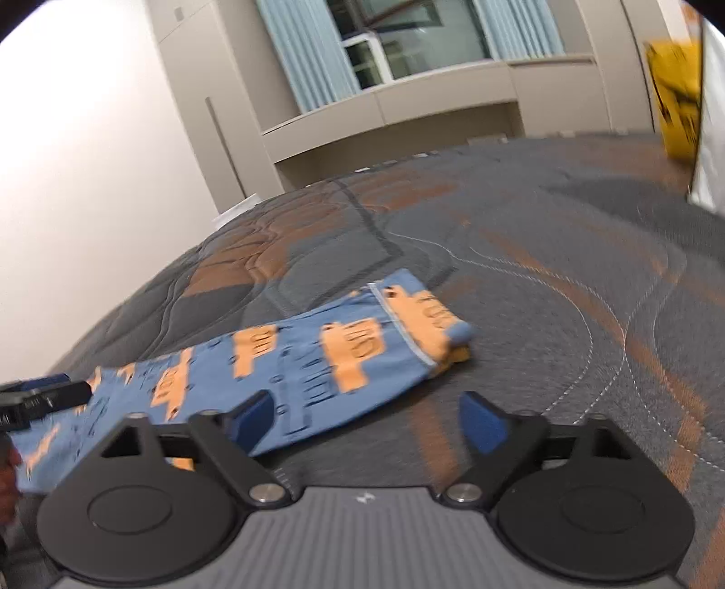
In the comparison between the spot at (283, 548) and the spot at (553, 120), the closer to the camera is the spot at (283, 548).
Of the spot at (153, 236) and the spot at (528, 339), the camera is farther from the spot at (153, 236).
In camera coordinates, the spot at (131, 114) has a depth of 1.5 m.
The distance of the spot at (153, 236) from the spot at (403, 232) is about 2.0 m.
